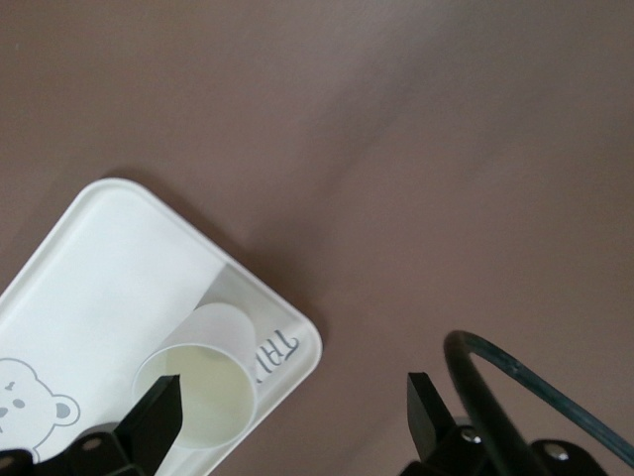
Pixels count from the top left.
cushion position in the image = Not in the image
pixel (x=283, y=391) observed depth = 0.323 metres
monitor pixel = No monitor in this image
